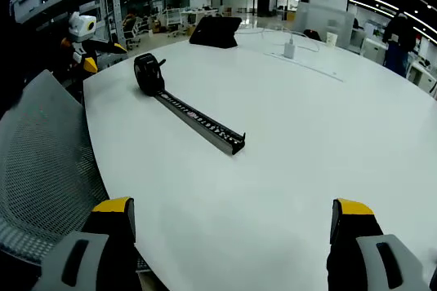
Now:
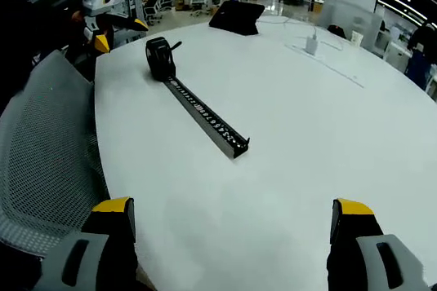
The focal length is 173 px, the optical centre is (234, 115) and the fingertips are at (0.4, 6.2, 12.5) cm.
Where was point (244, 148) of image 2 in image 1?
[242, 144]
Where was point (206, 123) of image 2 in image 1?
[201, 127]
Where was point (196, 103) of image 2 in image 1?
[189, 111]
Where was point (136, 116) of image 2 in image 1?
[130, 127]
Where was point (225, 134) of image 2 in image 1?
[222, 134]
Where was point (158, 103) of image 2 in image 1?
[149, 114]
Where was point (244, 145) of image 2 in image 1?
[241, 141]
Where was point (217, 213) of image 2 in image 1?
[217, 213]
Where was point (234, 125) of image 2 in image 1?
[227, 127]
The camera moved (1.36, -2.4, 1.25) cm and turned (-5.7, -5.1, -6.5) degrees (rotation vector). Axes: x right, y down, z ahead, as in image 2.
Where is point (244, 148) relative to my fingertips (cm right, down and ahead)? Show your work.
Match in image 1: (242, 144)
Lens distortion: small
Without the rotation = (242, 144) rotated by (5.7, 5.1, 6.5) degrees = (255, 128)
Disparity in y = 128 − 148 = -20 px
Pixels from centre = 128 − 115 = 13 px
Depth = (focal length × move down − pixels from centre × move ahead) / disparity = (173 × (-2.4) − 13 × 1.25) / (-20) = (-415.2 − 16.25) / (-20) = -431.45 / (-20) = 21.6 cm
Right of the camera ≈ 1.4 cm
Down from the camera ≈ 4.1 cm
From the fingertips = (right, down, depth) − fingertips = (1.4, 4.1, 21.6) − (0.4, 6.2, 12.5) = (1.0, -2.1, 9.1) cm
Would closing now pinch that exact spot? no
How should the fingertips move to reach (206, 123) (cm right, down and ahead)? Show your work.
Match in image 1: (201, 127)
Lens distortion: small
Without the rotation = (201, 127) rotated by (5.7, 5.1, 6.5) degrees = (217, 107)
Disparity in y = 107 − 123 = -16 px
Pixels from centre = 107 − 115 = -8 px
Depth = (focal length × move down − pixels from centre × move ahead) / disparity = (173 × (-2.4) − (-8) × 1.25) / (-16) = (-415.2 − (-10)) / (-16) = -405.2 / (-16) = 25.3 cm
Right of the camera = (x − centre x) × depth / focal length = (206 − 234) × 25.3 / 173 = -4.1 cm
Down from the camera = (y − centre y) × depth / focal length = (123 − 115) × 25.3 / 173 = 1.2 cm
From the fingertips = (right, down, depth) − fingertips = (-4.1, 1.2, 25.3) − (0.4, 6.2, 12.5) = (-4.5, -5.0, 12.8) cm
Would closing now pinch that exact spot? no
